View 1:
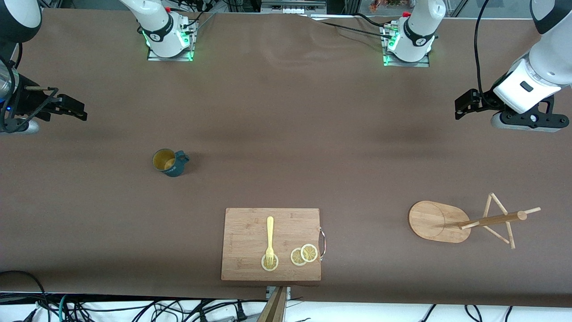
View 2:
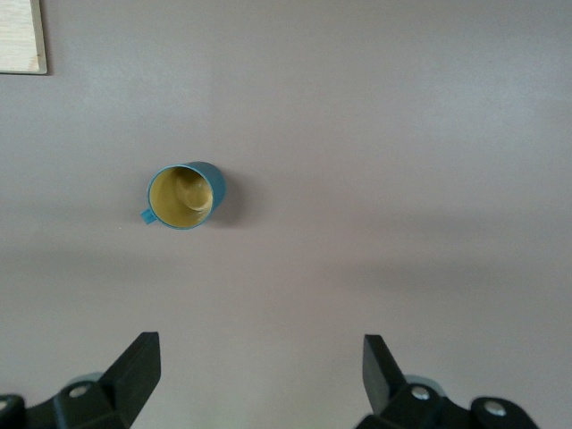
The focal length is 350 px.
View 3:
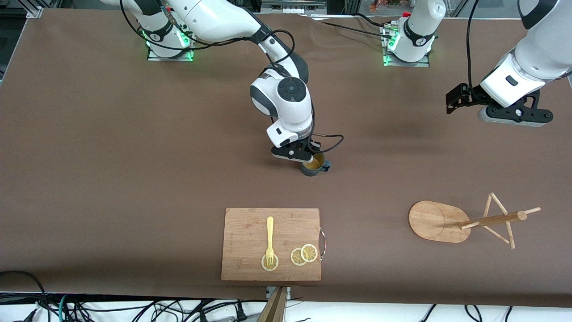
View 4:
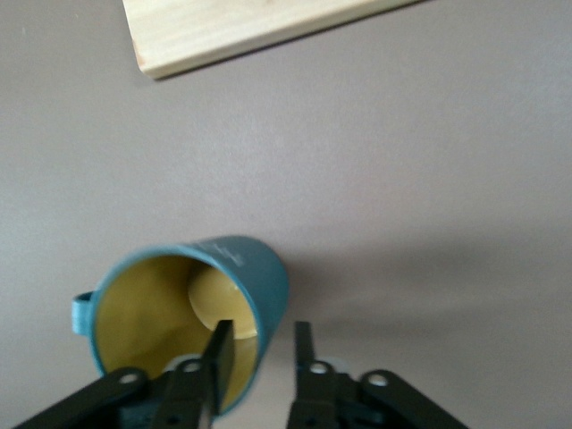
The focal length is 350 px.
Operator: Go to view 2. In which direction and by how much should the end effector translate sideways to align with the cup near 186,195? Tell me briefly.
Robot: Close to 137 millimetres to the left.
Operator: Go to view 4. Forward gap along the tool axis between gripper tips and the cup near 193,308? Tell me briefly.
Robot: 81 millimetres from the fingertips.
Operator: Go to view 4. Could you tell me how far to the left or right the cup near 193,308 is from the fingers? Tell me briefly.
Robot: It's 56 millimetres to the left.
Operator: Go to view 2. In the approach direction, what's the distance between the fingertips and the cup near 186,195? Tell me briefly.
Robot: About 358 millimetres.
